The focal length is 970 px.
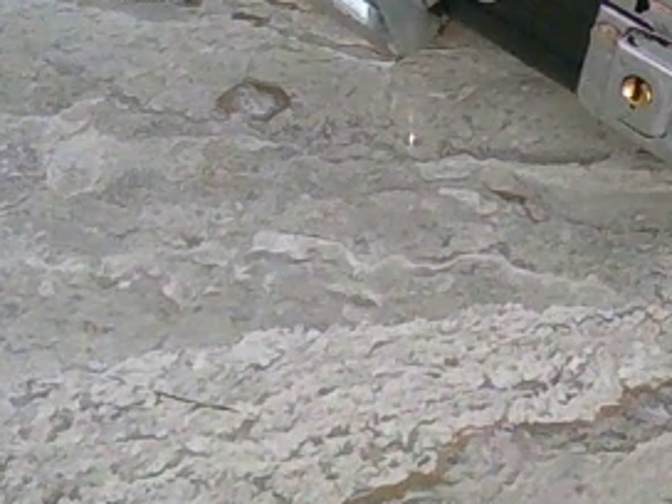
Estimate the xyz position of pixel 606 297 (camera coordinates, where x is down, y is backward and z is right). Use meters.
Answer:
(0.008, -0.172, 0.049)

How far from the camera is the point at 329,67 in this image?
0.675 ft

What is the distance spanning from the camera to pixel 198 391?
0.166 metres

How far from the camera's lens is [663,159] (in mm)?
173

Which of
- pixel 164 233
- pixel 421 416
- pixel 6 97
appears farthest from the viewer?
pixel 6 97

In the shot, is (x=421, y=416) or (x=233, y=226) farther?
(x=233, y=226)

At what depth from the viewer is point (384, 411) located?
0.532ft

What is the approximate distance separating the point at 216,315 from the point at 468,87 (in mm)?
72

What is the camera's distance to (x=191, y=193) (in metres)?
0.188

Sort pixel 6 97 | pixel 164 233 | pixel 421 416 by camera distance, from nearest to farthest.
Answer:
pixel 421 416, pixel 164 233, pixel 6 97

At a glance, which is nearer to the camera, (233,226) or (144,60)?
(233,226)

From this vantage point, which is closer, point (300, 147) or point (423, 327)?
point (423, 327)

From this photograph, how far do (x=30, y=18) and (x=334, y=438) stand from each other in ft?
0.390

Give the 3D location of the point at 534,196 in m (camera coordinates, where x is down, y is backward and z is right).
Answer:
(-0.011, -0.185, 0.039)

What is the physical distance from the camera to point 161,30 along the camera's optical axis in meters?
0.213

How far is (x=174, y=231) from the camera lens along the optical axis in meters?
0.184

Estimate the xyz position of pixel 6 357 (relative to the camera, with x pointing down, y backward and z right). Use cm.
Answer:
(1.7, -17.1, -5.5)

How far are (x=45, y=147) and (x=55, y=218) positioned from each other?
0.018 meters

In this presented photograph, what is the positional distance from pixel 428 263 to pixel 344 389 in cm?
2.9

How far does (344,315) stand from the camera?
172 mm

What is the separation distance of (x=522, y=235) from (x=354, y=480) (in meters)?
0.056

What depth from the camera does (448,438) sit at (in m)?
0.159

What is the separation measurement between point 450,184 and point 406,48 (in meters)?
0.033
